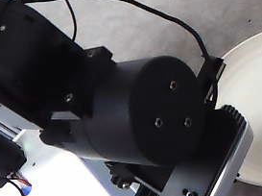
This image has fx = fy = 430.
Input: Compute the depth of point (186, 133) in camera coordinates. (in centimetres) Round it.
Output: 25 cm, roughly.
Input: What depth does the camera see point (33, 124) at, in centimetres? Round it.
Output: Somewhere near 27 cm.
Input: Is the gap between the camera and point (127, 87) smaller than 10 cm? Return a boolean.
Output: false
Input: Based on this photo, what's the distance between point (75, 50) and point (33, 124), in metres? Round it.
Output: Best guess: 0.05 m.
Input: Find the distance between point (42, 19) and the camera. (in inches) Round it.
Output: 10 in.
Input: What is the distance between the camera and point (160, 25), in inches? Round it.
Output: Roughly 25 in from the viewpoint.
